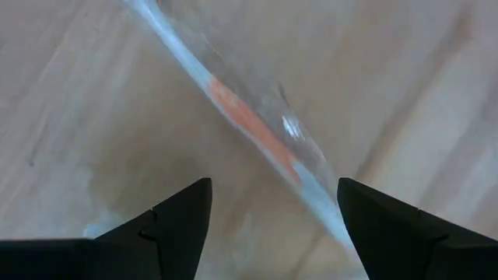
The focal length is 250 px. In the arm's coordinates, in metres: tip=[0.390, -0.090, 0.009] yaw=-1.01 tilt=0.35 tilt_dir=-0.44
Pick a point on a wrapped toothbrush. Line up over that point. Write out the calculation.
Wrapped toothbrush: at (254, 129)
Going straight down, the gripper lands at: (263, 177)
Error right in the image ≈ -0.005 m
Error up in the image ≈ 0.024 m
Image right, in the arm's axes = (cos(yaw), sin(yaw)) = (cos(-1.01), sin(-1.01)) = (0.532, -0.847)
Image up, in the arm's axes = (-sin(yaw), cos(yaw)) = (0.847, 0.532)
Move = error right · image right + error up · image up = -0.005 · (0.532, -0.847) + 0.024 · (0.847, 0.532) = (0.018, 0.017) m
New position = tip + move = (0.390, -0.090) + (0.018, 0.017) = (0.408, -0.073) m
Length of the move = √(0.018² + 0.017²) = 0.025 m
Already lined up (within 0.02 m)? 0.025 ≥ 0.02, so no
